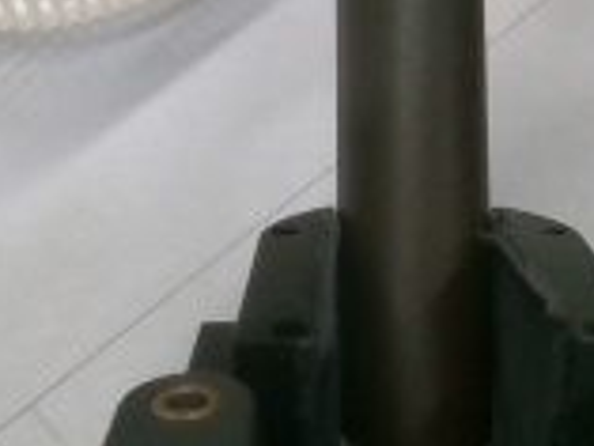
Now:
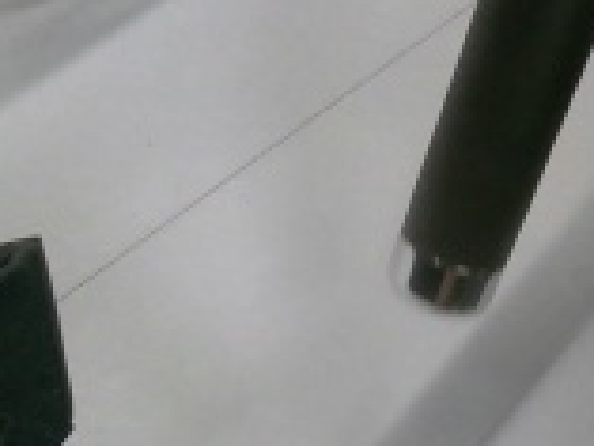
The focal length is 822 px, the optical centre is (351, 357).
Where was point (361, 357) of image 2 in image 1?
hidden
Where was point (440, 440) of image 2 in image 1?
hidden
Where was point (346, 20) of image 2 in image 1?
hidden
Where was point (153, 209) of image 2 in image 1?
[250, 210]
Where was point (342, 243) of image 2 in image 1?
hidden
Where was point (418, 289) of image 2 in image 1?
moved
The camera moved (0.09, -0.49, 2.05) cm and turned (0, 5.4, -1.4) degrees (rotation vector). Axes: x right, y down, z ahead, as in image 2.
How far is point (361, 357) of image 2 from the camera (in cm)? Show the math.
Match in image 1: hidden, so can't triangulate
Depth ≈ 19.2 cm
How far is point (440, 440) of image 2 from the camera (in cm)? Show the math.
Match in image 1: hidden, so can't triangulate
Depth ≈ 18.5 cm
